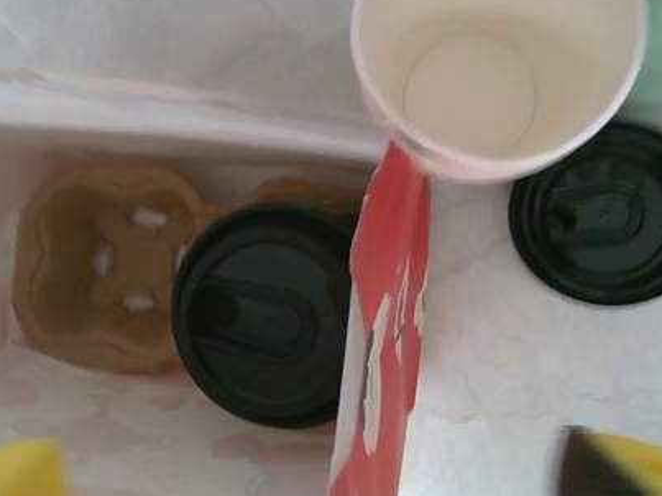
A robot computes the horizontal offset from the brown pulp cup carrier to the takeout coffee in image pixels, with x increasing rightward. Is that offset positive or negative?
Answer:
positive
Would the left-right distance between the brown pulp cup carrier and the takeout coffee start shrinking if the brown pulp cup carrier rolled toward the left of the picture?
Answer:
no
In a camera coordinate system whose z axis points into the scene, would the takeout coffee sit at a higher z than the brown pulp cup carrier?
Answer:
no
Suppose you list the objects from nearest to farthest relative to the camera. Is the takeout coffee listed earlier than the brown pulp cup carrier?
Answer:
yes
